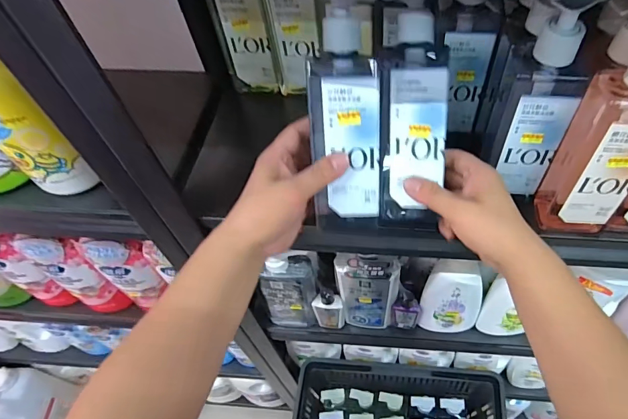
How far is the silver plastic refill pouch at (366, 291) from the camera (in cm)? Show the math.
Edges: (366, 255), (366, 328)
Physical size ~ 12.6 cm
Size in the image = 328 - 255 = 73 px
Focal length ~ 400 px
Distance = focal length * physical size / size in the image = 400 * 12.6 / 73 = 69.0 cm
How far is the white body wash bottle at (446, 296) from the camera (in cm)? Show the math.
Edges: (449, 259), (449, 333)
Physical size ~ 12.9 cm
Size in the image = 333 - 259 = 74 px
Distance = focal length * physical size / size in the image = 400 * 12.9 / 74 = 69.7 cm
